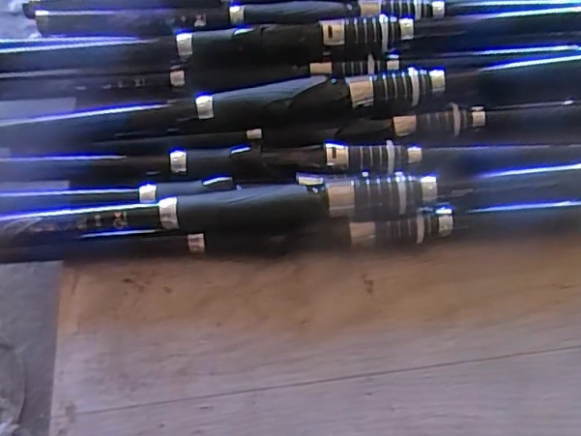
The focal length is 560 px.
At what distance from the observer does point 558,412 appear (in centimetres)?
36.1

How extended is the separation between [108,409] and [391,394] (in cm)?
18.5

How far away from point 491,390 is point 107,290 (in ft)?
0.904

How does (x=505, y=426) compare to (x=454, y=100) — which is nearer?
(x=505, y=426)

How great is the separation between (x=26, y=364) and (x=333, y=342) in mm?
980

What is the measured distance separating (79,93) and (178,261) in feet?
0.576

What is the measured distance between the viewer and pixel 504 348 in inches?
15.05

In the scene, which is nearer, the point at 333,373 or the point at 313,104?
the point at 333,373

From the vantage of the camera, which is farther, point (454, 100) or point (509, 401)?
point (454, 100)

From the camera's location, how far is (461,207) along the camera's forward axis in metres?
0.403

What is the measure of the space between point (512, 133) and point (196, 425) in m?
0.324

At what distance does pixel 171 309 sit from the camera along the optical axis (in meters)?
0.401

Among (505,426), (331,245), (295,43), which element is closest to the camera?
(505,426)

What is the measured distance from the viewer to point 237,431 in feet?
1.193

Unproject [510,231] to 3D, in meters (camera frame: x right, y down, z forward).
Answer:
(0.164, 0.010, 0.410)

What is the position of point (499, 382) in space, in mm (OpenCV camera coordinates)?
(142, 112, 372)

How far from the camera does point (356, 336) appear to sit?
15.32 inches

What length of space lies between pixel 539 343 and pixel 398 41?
0.260 metres

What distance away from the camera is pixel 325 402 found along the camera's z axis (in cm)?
37.1

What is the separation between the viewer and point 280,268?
411 millimetres

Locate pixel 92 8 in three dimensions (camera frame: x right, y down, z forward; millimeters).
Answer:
(-176, -186, 519)

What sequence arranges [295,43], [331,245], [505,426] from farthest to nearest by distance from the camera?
[295,43] > [331,245] > [505,426]

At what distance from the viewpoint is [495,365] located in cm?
37.7
